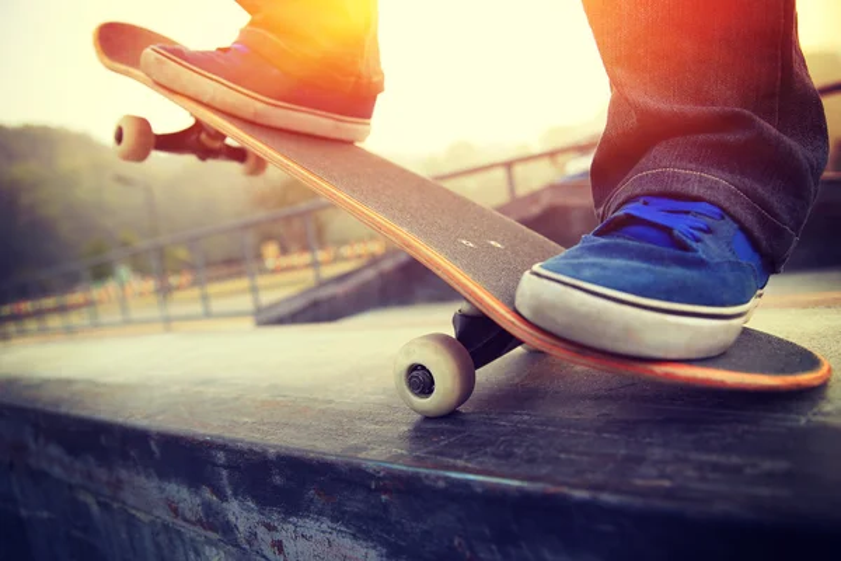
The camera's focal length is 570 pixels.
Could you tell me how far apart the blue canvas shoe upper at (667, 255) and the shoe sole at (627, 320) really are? 5.3 cm
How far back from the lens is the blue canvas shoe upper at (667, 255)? 36.7 cm
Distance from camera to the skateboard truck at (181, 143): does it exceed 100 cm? no
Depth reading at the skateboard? 46.7 cm
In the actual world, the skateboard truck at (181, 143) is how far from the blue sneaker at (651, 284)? 63.0 cm
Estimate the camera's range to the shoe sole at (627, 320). 35.3 cm
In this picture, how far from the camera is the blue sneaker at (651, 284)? 35.5 cm
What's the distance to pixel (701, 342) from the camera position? 36.4 cm
